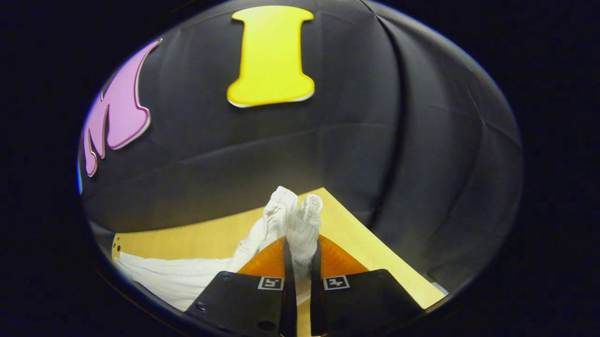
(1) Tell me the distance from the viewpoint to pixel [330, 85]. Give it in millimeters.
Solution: ~306 millimeters.
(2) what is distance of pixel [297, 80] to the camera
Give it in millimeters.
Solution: ~273 millimeters.
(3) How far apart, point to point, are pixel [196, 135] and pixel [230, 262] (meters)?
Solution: ~0.283 meters.
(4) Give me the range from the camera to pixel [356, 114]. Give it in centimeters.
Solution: ~39.4 centimeters.
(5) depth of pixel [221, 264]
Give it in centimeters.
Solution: ~13.0 centimeters.
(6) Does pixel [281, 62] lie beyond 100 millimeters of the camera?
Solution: Yes.
